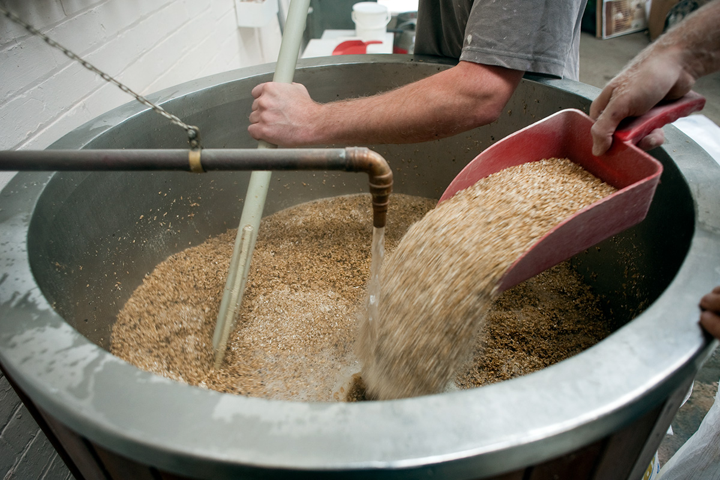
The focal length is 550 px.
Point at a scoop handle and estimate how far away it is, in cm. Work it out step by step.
Position in the image: (659, 117)
Opposite edges: (615, 137), (703, 96)
Size in pixels = sqrt((703 - 615)**2 + (137 - 96)**2) = 97 px
Actual size ~ 11.9 cm
Depth = focal length * actual size / size in pixels = 550 * 11.9 / 97 = 67.5 cm
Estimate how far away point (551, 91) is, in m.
0.90
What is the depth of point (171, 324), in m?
0.82
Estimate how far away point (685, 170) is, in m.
0.68
